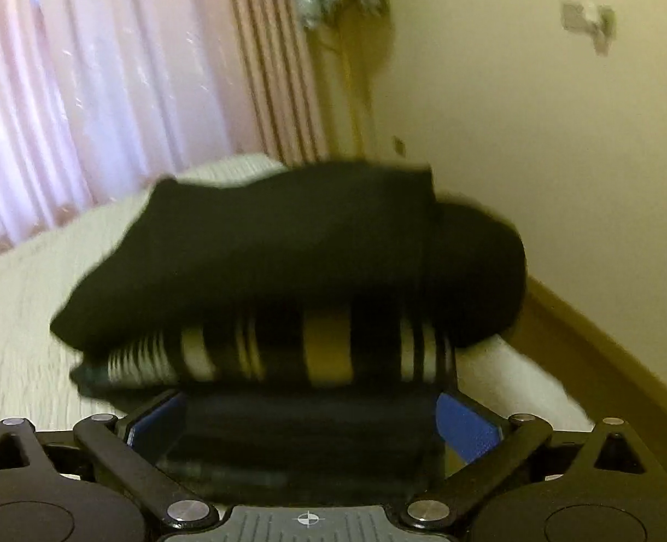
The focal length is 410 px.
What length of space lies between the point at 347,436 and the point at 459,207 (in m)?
0.199

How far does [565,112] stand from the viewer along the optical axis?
3.570ft

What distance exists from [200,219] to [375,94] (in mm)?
1947

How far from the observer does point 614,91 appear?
883 millimetres

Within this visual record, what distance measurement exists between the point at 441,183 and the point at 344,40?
2.842ft

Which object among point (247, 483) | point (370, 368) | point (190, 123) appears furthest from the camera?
point (190, 123)

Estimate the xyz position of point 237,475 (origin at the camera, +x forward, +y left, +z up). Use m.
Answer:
(0.391, 0.102, -0.220)

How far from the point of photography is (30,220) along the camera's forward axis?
156.4 cm

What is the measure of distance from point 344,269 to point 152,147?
5.860 ft

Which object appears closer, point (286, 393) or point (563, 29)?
point (286, 393)

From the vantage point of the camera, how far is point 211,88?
1.691m

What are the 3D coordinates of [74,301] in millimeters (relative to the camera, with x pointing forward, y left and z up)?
(304, 226, -24)

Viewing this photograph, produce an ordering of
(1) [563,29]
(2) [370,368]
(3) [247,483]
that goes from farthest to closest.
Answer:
(1) [563,29] → (3) [247,483] → (2) [370,368]

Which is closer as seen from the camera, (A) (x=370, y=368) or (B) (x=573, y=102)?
(A) (x=370, y=368)

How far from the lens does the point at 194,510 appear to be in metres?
0.055

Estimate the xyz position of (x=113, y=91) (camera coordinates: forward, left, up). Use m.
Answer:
(1.496, 0.957, 0.815)

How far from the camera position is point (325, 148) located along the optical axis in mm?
2051

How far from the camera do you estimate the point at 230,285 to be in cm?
25.9

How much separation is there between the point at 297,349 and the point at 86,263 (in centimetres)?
94.6

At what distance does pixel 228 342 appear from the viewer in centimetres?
27.9

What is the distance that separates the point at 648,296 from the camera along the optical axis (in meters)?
0.996

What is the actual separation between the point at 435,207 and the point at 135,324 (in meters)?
0.235

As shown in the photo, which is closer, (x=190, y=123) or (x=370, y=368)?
(x=370, y=368)
